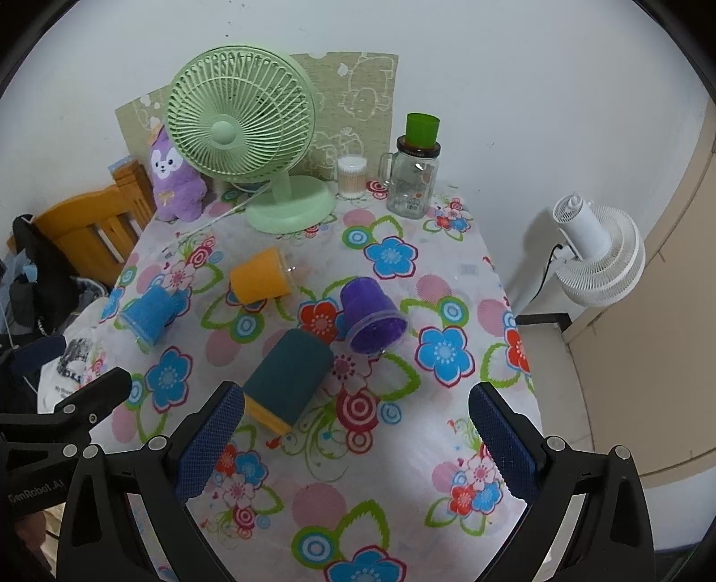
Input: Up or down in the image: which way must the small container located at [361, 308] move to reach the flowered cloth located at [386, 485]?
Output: Down.
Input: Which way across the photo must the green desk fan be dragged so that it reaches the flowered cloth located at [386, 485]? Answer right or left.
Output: Right.
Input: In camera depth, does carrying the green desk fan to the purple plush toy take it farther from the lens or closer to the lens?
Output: Farther.
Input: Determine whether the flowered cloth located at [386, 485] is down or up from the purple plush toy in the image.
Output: Down.
